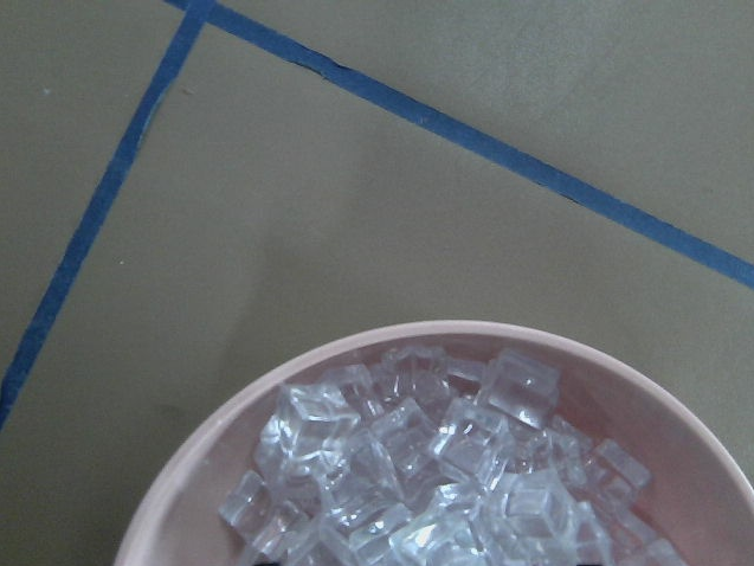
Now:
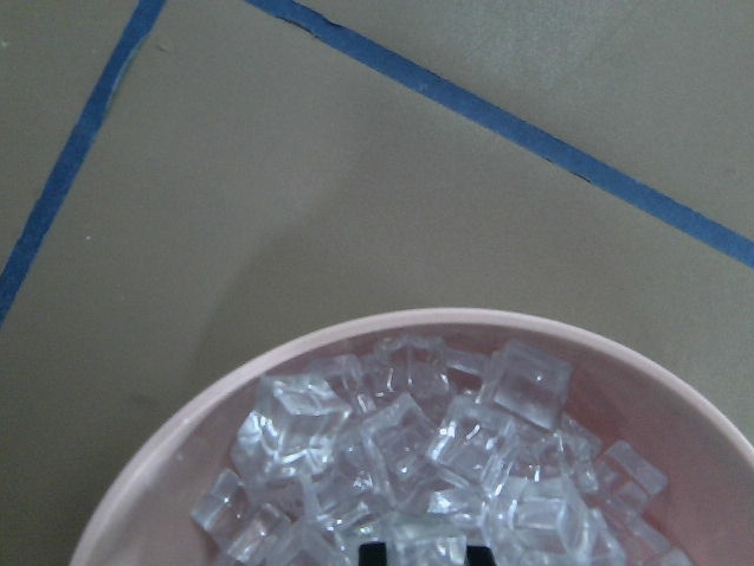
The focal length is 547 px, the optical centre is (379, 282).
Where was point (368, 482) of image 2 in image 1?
[377, 479]
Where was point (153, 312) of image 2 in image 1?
[180, 329]
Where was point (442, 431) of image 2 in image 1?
[442, 430]
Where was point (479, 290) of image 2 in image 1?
[478, 304]
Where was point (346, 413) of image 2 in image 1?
[355, 420]
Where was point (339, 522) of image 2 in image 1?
[353, 517]
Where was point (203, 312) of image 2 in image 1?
[225, 328]
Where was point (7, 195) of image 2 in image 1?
[49, 226]
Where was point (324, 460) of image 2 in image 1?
[337, 460]
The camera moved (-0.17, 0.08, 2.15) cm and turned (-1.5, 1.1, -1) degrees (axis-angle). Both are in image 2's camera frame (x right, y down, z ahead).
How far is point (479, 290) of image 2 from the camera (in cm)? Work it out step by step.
Same point in image 1: (478, 304)
Lens distortion: small
Without the rotation = (478, 304) rotated by (1.5, -1.1, 1) degrees = (467, 291)
Parallax in x = 467 − 479 = -12 px
Pixels from centre = 467 − 379 = 88 px
Depth = (focal length × move right − pixels from centre × move ahead) ÷ parallax = (547 × (-0.17) − 88 × 2.15) ÷ (-12) = (-92.99 − 189.2) ÷ (-12) = -282.19 ÷ (-12) = 23.5 cm
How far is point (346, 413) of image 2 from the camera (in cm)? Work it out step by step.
Same point in image 1: (355, 420)
Lens distortion: small
Without the rotation = (355, 420) rotated by (1.5, -1.1, 1) degrees = (342, 404)
Parallax in y = 404 − 413 = -9 px, too small to triangulate
Depth by eye ≈ 16.5 cm
